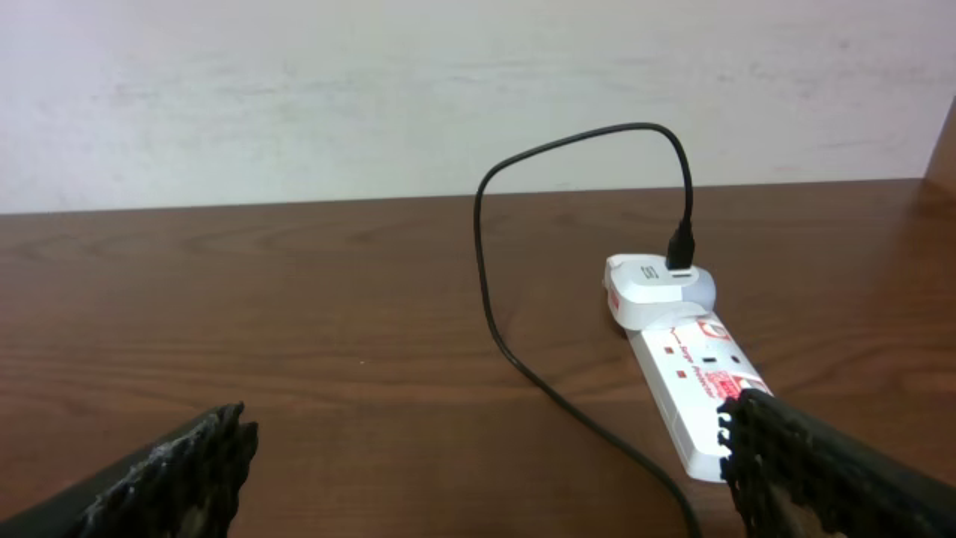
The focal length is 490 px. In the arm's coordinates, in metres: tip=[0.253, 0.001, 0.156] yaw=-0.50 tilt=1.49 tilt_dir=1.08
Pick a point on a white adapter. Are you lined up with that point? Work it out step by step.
White adapter: at (698, 371)
Spot straight below the gripper: below the image
Gap right in the image ≈ 0.128 m
Gap up in the image ≈ 0.161 m
Image right, in the arm's axes = (cos(yaw), sin(yaw)) = (cos(-0.50), sin(-0.50)) = (0.878, -0.479)
Image up, in the arm's axes = (-sin(yaw), cos(yaw)) = (0.479, 0.878)
Move = gap right × image right + gap up × image up = 0.128 × (0.878, -0.479) + 0.161 × (0.479, 0.878) = (0.190, 0.080) m
Target = tip + move = (0.253, 0.001) + (0.190, 0.080) = (0.443, 0.081) m
Length of the move = √(0.190² + 0.080²) = 0.206 m
Lined up (within 0.02 m)? 0.206 ≥ 0.02, so no
